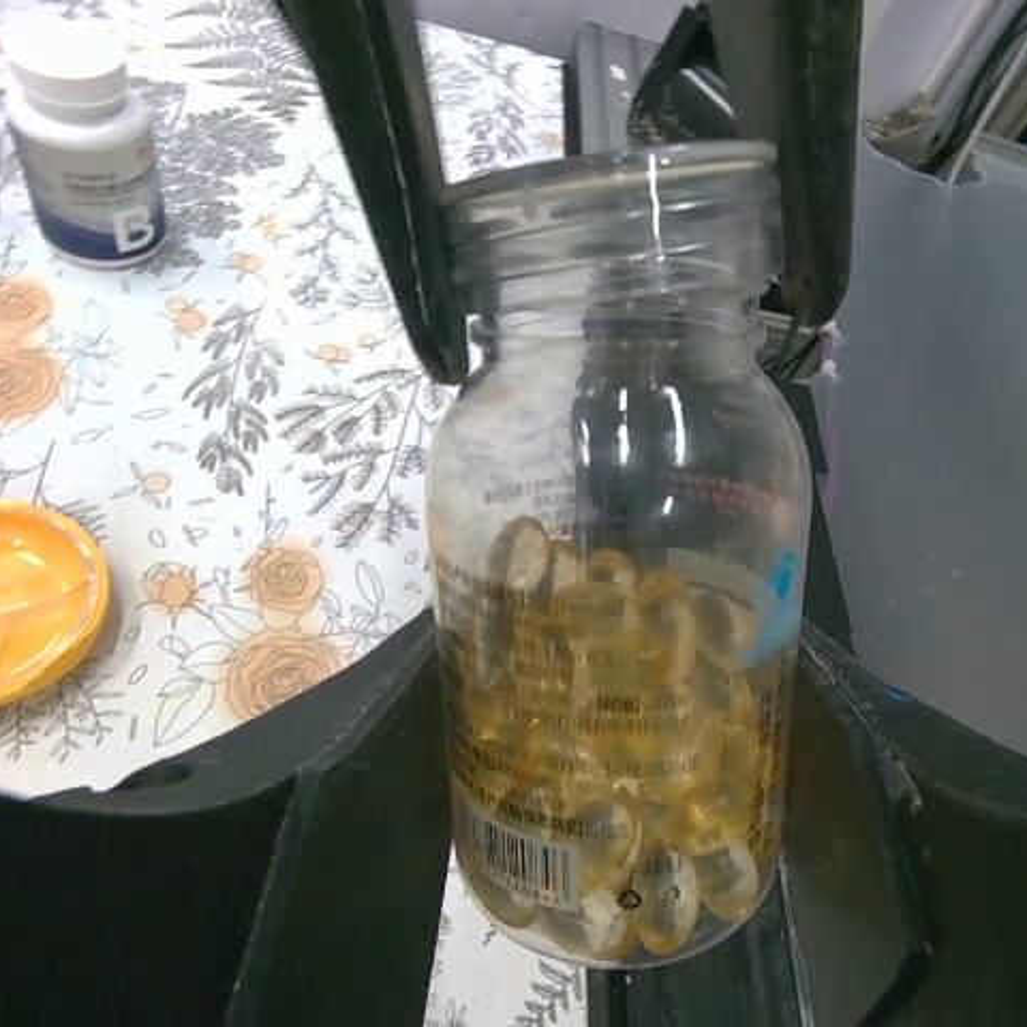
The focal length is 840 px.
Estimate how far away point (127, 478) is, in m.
0.321
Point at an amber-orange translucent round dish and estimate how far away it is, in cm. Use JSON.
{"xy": [33, 572], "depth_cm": 28.4}
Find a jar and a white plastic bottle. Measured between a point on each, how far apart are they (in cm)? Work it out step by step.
Jar: at (617, 482), depth ~ 9.5 cm
White plastic bottle: at (75, 112), depth ~ 31.9 cm
Offset across the image ~ 26.0 cm
Depth offset = 31.9 - 9.5 = 22.4 cm
Total distance = sqrt(offset across the image**2 + depth offset**2) = sqrt(26.0**2 + 22.4**2) = 34.3 cm
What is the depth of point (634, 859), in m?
0.104
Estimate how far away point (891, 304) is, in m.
0.557
